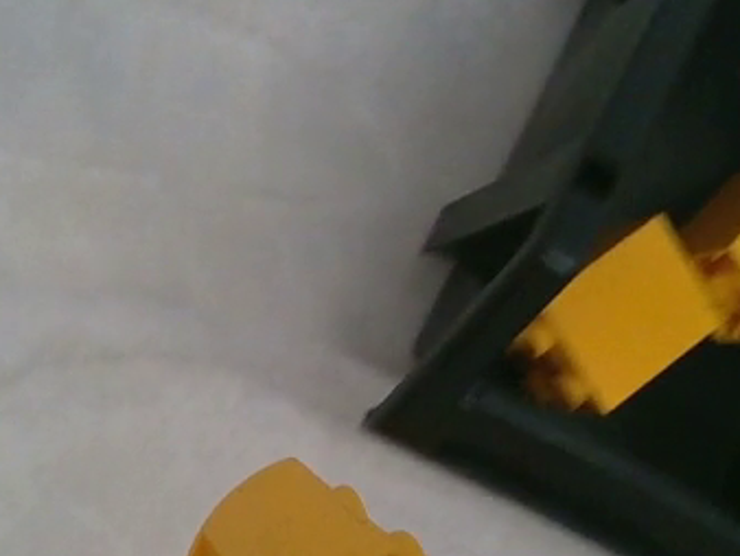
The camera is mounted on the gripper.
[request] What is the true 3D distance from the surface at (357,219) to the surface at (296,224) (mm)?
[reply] 16 millimeters
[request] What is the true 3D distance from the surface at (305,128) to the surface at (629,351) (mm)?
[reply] 98 millimeters
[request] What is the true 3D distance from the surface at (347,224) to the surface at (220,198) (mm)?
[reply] 33 millimeters
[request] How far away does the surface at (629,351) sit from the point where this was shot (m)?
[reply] 0.21 meters
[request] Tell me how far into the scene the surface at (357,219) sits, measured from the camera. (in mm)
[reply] 227 millimeters
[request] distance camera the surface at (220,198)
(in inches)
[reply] 9 inches
